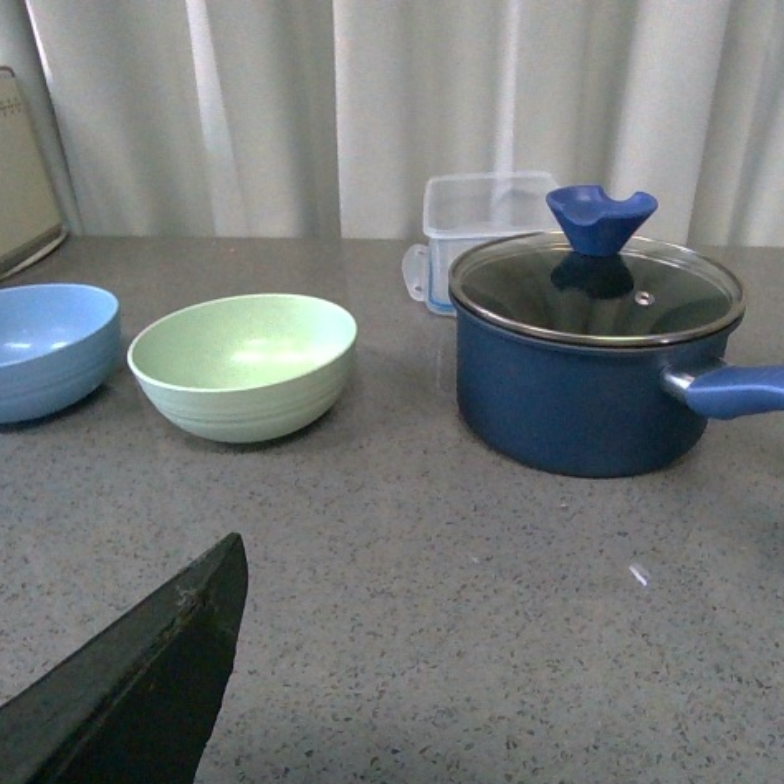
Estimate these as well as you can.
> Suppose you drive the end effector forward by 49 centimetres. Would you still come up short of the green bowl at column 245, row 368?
nope
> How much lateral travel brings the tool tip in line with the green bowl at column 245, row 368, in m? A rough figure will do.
Around 0.15 metres left.
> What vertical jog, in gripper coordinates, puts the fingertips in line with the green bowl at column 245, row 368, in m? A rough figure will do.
You'd move 0.14 metres down.
